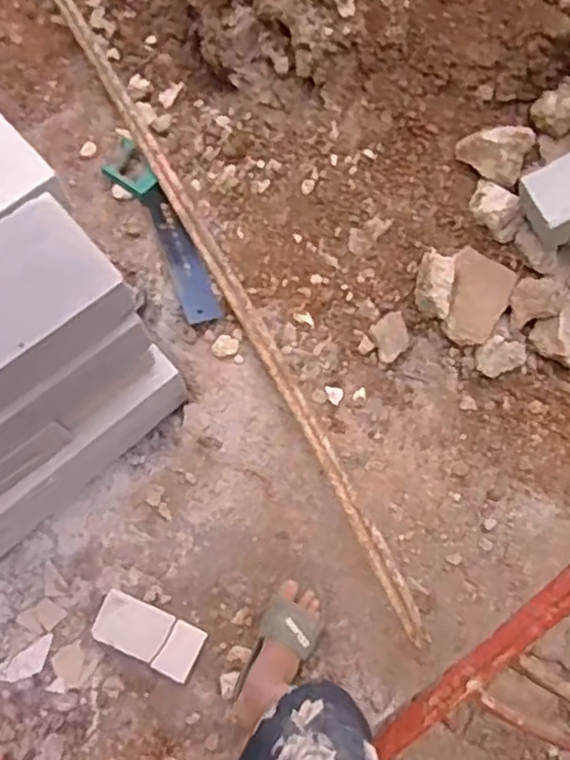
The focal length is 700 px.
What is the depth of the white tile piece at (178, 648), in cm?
133.2
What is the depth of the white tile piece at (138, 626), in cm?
133.4
